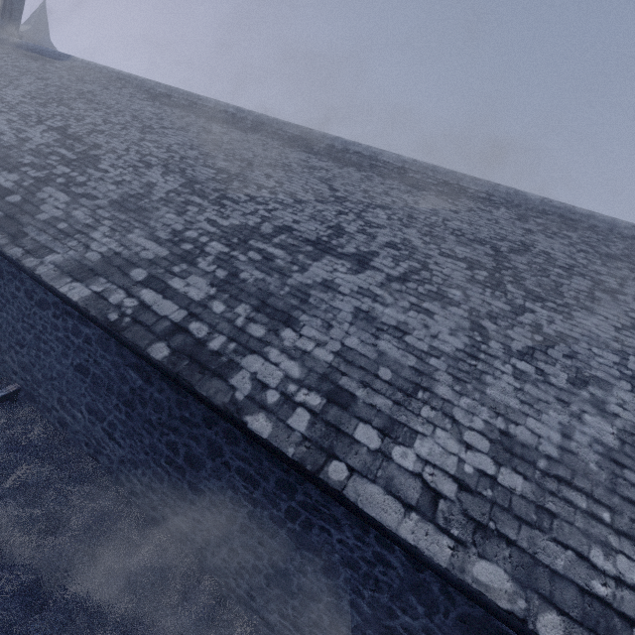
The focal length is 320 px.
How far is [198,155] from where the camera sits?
9695 mm

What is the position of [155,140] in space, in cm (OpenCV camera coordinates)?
(-519, -566, 1015)

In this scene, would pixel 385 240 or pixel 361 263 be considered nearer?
pixel 361 263

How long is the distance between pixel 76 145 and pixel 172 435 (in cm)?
964

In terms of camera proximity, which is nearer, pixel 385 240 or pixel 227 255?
pixel 227 255

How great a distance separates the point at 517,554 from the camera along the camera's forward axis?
3.48 meters

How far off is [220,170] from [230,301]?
17.8 ft

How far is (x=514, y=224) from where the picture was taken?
25.9 ft

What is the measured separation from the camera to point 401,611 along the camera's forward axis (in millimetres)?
3730

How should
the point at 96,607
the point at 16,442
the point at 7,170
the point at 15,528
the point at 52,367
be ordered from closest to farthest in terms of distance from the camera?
the point at 96,607
the point at 15,528
the point at 16,442
the point at 52,367
the point at 7,170

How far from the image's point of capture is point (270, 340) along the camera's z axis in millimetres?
5152

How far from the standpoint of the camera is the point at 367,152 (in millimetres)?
10109

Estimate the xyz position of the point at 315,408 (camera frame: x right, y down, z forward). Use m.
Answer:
(-0.03, 1.27, 4.45)

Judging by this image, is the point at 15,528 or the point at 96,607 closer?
the point at 96,607

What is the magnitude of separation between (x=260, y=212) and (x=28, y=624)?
756 centimetres

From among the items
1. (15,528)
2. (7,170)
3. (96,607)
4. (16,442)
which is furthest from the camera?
(7,170)

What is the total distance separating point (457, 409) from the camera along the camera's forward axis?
4.52 m

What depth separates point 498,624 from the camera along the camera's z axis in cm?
336

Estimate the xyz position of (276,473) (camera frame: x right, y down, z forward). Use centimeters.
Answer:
(-56, 212, 431)

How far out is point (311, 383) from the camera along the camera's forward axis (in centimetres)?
470

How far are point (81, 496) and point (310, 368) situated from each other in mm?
4220

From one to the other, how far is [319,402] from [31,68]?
787 inches

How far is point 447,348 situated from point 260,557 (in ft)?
13.6
